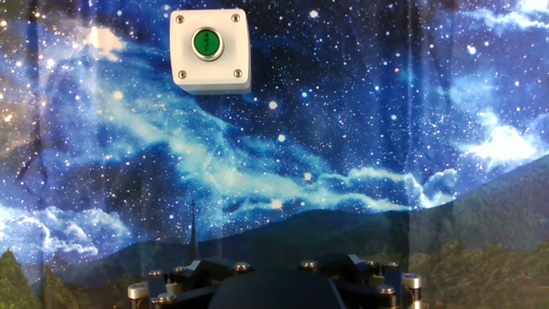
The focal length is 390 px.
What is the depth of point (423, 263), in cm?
44.4
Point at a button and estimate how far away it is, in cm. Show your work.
Position in the image: (207, 38)
Endpoints: (208, 27), (208, 60)
Size in pixels = 60 - 27 = 33 px
Actual size ≈ 2.9 cm
Depth = focal length · actual size / size in pixels = 390 · 2.9 / 33 = 34.3 cm
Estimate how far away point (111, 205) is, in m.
0.438
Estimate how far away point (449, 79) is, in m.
0.441
